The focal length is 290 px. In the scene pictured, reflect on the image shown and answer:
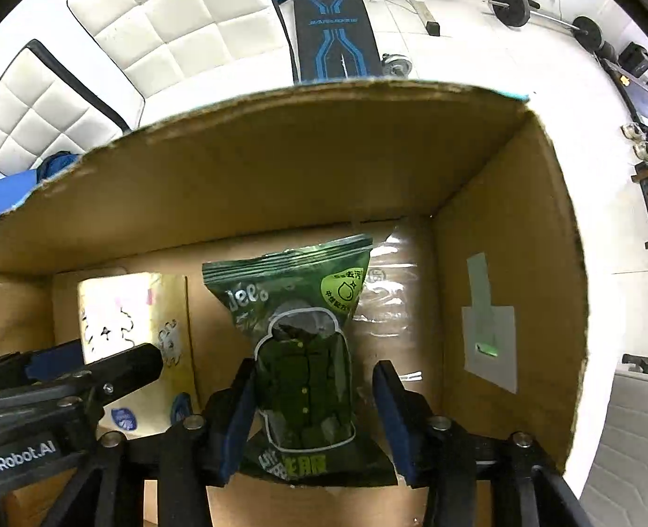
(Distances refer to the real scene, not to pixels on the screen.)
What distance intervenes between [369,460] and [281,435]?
44 millimetres

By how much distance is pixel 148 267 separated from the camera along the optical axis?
17.6 centimetres

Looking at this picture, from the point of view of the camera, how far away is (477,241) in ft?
0.365

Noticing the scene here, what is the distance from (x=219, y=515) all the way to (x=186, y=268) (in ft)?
0.645

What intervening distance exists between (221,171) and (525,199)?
0.100 meters

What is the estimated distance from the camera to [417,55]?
100.9 centimetres

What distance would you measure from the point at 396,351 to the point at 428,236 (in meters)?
0.070

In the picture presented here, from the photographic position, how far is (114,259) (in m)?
0.175

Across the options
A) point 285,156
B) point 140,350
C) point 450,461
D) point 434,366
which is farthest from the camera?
point 434,366

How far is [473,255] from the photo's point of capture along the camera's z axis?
116 millimetres

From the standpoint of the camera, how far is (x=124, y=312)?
0.431 feet

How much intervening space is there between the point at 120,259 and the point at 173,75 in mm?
668

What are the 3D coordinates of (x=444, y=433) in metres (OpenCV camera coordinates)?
(0.035, 0.048, 0.068)

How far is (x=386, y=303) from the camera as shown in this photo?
16.3cm

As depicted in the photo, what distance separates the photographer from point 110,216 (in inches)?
4.18

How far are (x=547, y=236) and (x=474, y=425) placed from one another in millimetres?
96

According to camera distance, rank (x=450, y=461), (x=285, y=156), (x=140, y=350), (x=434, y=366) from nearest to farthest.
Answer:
1. (x=450, y=461)
2. (x=285, y=156)
3. (x=140, y=350)
4. (x=434, y=366)

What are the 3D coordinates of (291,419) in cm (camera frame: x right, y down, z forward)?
(-1.3, 6.5, 10.9)

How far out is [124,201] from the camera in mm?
96

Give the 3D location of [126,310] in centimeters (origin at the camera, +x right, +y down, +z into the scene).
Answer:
(-10.9, 2.4, 13.2)

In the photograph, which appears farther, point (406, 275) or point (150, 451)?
point (406, 275)

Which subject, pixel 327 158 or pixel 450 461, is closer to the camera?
pixel 450 461

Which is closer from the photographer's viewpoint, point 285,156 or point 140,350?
point 285,156
